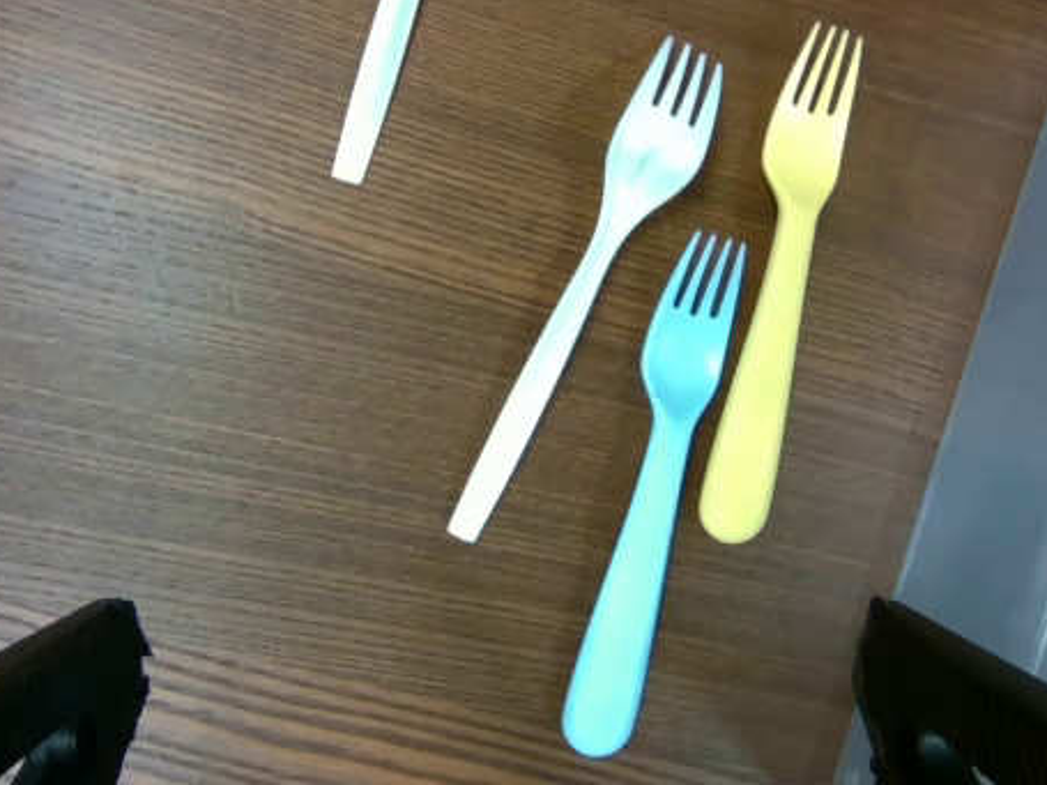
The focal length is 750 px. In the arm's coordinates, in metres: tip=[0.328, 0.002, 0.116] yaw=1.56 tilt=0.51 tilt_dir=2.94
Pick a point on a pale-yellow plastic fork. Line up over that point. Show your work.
Pale-yellow plastic fork: pixel (811, 116)
Spot straight below the gripper: (452, 502)
Error right in the image ≈ 0.111 m
Error up in the image ≈ 0.120 m
Image right, in the arm's axes = (cos(yaw), sin(yaw)) = (cos(1.56), sin(1.56)) = (0.011, 1.000)
Image up, in the arm's axes = (-sin(yaw), cos(yaw)) = (-1.000, 0.011)
Move = error right * image right + error up * image up = 0.111 * (0.011, 1.000) + 0.120 * (-1.000, 0.011) = (-0.119, 0.112) m
New position = tip + move = (0.328, 0.002) + (-0.119, 0.112) = (0.209, 0.114) m
Length of the move = sqrt((-0.119)^2 + 0.112^2) = 0.163 m
Lined up before the move (within 0.02 m)? 0.163 >= 0.02, so no
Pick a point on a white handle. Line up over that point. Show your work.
White handle: pixel (535, 385)
Spot straight below the gripper: (452, 502)
Error right in the image ≈ 0.024 m
Error up in the image ≈ 0.035 m
Image right, in the arm's axes = (cos(yaw), sin(yaw)) = (cos(1.56), sin(1.56)) = (0.011, 1.000)
Image up, in the arm's axes = (-sin(yaw), cos(yaw)) = (-1.000, 0.011)
Move = error right * image right + error up * image up = 0.024 * (0.011, 1.000) + 0.035 * (-1.000, 0.011) = (-0.035, 0.024) m
New position = tip + move = (0.328, 0.002) + (-0.035, 0.024) = (0.293, 0.026) m
Length of the move = sqrt((-0.035)^2 + 0.024^2) = 0.042 m
Lined up before the move (within 0.02 m)? 0.042 >= 0.02, so no
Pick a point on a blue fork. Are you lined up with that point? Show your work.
Blue fork: pixel (689, 337)
Spot straight below the gripper: (452, 502)
Error right in the image ≈ 0.071 m
Error up in the image ≈ 0.050 m
Image right, in the arm's axes = (cos(yaw), sin(yaw)) = (cos(1.56), sin(1.56)) = (0.011, 1.000)
Image up, in the arm's axes = (-sin(yaw), cos(yaw)) = (-1.000, 0.011)
Move = error right * image right + error up * image up = 0.071 * (0.011, 1.000) + 0.050 * (-1.000, 0.011) = (-0.049, 0.072) m
New position = tip + move = (0.328, 0.002) + (-0.049, 0.072) = (0.279, 0.074) m
Length of the move = sqrt((-0.049)^2 + 0.072^2) = 0.087 m
Lined up (within 0.02 m)? 0.087 >= 0.02, so no
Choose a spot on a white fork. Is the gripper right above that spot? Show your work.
White fork: pixel (663, 136)
Spot straight below the gripper: (452, 502)
Error right in the image ≈ 0.060 m
Error up in the image ≈ 0.109 m
Image right, in the arm's axes = (cos(yaw), sin(yaw)) = (cos(1.56), sin(1.56)) = (0.011, 1.000)
Image up, in the arm's axes = (-sin(yaw), cos(yaw)) = (-1.000, 0.011)
Move = error right * image right + error up * image up = 0.060 * (0.011, 1.000) + 0.109 * (-1.000, 0.011) = (-0.108, 0.061) m
New position = tip + move = (0.328, 0.002) + (-0.108, 0.061) = (0.220, 0.063) m
Length of the move = sqrt((-0.108)^2 + 0.061^2) = 0.124 m
Lined up (within 0.02 m)? 0.124 >= 0.02, so no
